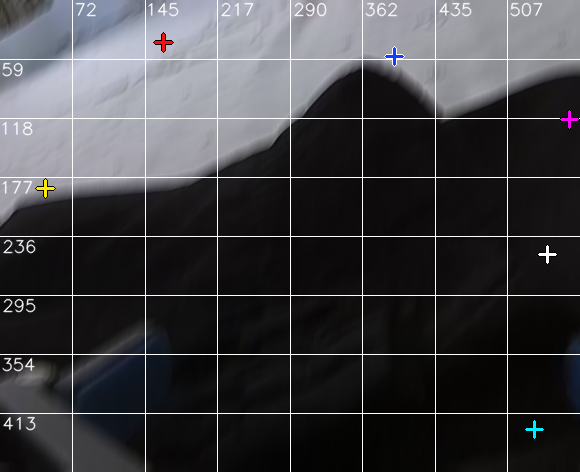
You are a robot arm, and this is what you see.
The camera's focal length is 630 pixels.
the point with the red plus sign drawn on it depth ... 106.0 cm
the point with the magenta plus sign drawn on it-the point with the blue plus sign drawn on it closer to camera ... the point with the magenta plus sign drawn on it
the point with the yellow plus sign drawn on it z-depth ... 54.1 cm
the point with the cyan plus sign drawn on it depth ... 13.0 cm
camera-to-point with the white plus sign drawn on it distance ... 17.4 cm
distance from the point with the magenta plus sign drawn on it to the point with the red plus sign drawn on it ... 94.5 cm
